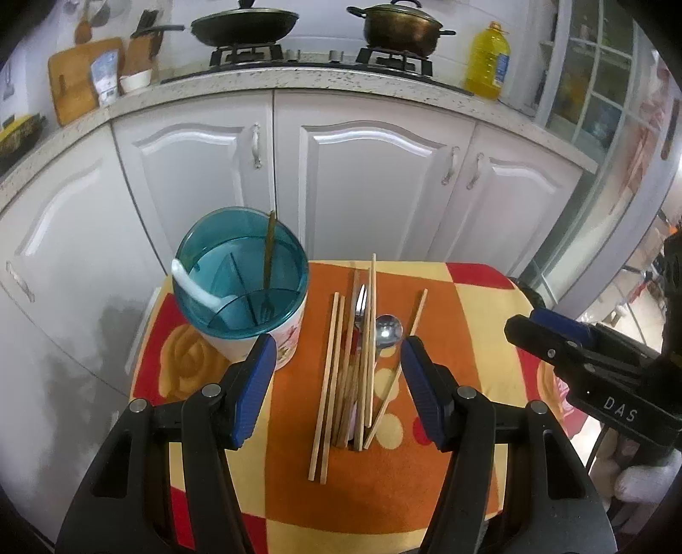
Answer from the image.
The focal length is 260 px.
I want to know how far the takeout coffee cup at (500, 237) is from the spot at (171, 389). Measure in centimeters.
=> Not in frame
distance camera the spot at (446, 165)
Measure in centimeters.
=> 54.8 centimeters
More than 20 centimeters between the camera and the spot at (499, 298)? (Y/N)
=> Y
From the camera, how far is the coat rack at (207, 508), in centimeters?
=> Not visible
